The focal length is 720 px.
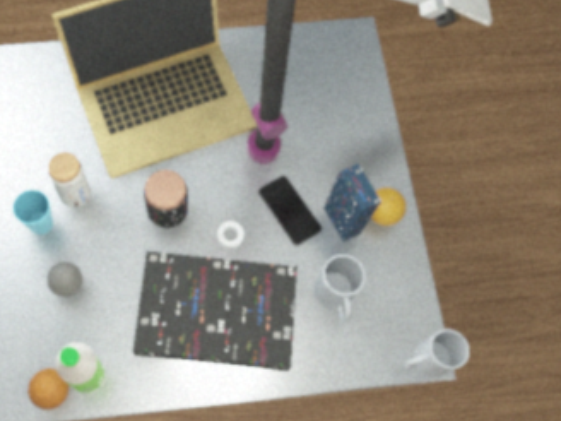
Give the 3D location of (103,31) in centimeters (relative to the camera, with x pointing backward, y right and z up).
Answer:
(-139.8, -35.2, 35.6)

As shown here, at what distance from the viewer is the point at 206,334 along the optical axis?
1.292 metres

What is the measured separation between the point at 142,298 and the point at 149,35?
1.792ft

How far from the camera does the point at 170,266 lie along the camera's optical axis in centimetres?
133.0

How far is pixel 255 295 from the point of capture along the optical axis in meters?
1.329

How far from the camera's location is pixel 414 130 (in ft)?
7.904

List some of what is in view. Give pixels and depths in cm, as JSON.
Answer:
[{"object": "jar", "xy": [166, 199], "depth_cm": 131.4}, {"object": "bottle", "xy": [81, 368], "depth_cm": 112.7}]

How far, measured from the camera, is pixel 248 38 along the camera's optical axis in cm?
159.0

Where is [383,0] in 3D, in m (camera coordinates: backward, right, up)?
(-2.588, 0.363, 0.744)

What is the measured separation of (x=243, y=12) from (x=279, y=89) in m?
1.370

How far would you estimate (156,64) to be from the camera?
60.09 inches

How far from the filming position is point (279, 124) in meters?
1.341

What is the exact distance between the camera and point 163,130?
147.2 cm
